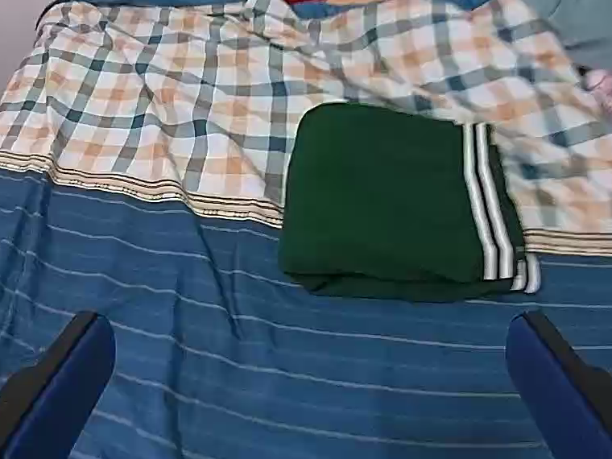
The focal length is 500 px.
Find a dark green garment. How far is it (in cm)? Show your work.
Location: (385, 201)
Edges: (285, 195), (517, 211)
Size in the image = √((517 − 285)² + (211 − 195)²) = 233 px
Real size ≈ 29.8 cm
Distance = focal length × real size ÷ size in the image = 500 × 29.8 ÷ 233 = 63.9 cm
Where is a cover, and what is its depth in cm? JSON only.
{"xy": [224, 431], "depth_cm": 49.0}
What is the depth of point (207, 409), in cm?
50.6
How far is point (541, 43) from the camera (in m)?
0.75
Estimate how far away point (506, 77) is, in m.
0.75
